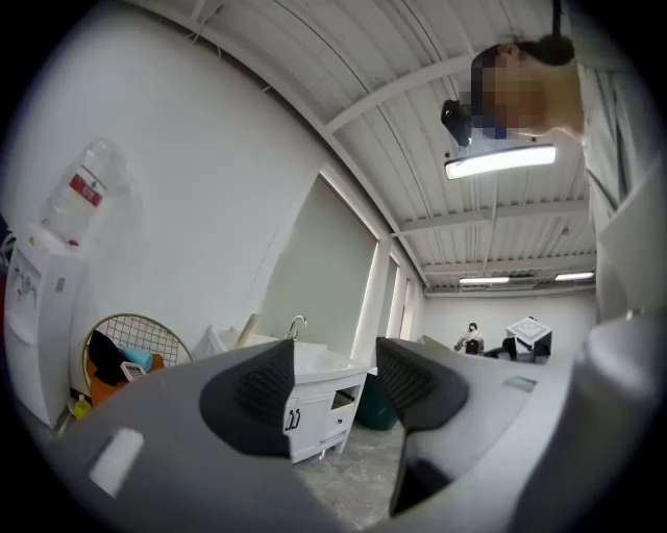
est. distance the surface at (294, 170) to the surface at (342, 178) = 69 cm
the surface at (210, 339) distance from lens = 71 cm
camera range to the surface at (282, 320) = 125 cm
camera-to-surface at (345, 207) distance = 208 cm
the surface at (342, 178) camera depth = 177 cm
